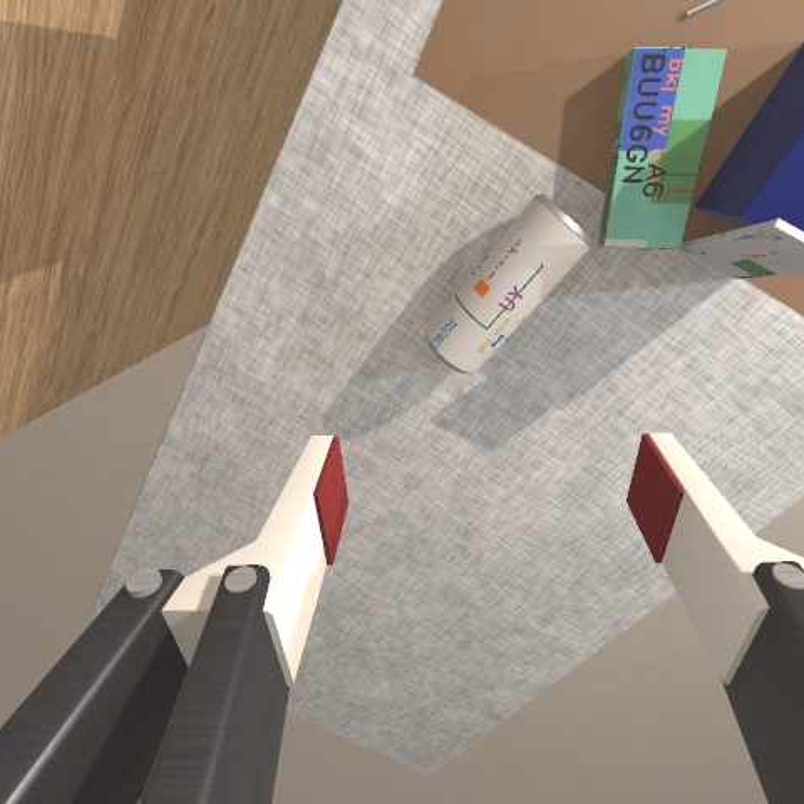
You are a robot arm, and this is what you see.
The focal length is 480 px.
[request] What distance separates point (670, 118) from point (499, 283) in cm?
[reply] 14.8
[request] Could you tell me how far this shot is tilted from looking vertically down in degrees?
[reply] 29
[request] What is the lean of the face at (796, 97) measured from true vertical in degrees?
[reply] 0
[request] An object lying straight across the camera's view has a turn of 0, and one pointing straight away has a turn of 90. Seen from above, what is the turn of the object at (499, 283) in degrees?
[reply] 54
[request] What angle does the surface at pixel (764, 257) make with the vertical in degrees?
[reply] 17
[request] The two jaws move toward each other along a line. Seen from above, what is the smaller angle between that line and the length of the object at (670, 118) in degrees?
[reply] 88
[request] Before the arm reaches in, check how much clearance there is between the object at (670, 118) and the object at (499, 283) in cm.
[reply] 1.0
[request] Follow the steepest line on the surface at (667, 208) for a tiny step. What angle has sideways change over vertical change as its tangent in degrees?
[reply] 90
